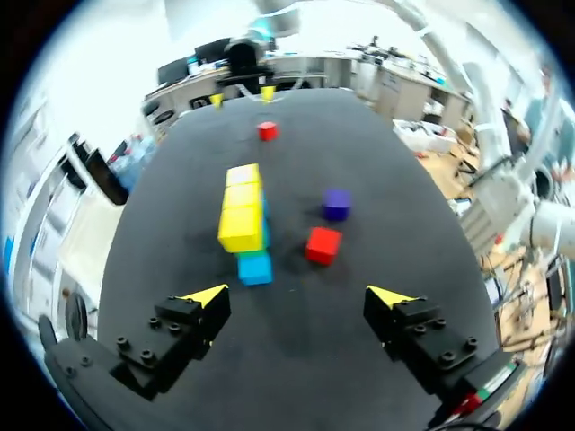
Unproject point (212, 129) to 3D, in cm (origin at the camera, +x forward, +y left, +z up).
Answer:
(45.4, 23.7, 25.4)

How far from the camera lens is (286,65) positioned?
2057 millimetres

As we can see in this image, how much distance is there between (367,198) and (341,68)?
295.2 centimetres

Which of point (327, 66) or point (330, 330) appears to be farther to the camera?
point (327, 66)

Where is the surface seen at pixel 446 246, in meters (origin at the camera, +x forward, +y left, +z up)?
(0.225, -0.233, -0.042)

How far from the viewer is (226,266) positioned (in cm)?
22.9

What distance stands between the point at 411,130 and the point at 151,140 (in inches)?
105.60

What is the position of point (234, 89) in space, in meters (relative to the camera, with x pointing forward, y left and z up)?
(2.242, 0.939, 1.964)

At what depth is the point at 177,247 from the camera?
0.807 feet

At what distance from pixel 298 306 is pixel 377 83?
2377 mm

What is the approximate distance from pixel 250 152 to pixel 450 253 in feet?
1.36

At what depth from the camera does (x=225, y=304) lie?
0.10 meters

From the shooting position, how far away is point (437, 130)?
5.107 feet

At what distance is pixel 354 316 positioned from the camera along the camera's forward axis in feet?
0.61

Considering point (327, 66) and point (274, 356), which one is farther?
point (327, 66)

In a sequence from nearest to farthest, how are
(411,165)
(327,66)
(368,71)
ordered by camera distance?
(411,165) < (368,71) < (327,66)

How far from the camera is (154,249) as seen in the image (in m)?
0.24

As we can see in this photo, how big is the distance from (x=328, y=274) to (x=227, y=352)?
154 millimetres

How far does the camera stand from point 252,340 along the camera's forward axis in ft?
0.57

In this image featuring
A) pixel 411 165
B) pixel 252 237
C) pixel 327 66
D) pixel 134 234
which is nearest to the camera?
pixel 252 237

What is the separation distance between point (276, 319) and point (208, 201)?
21.7cm

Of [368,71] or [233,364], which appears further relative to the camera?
[368,71]

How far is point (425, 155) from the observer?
158.9 cm
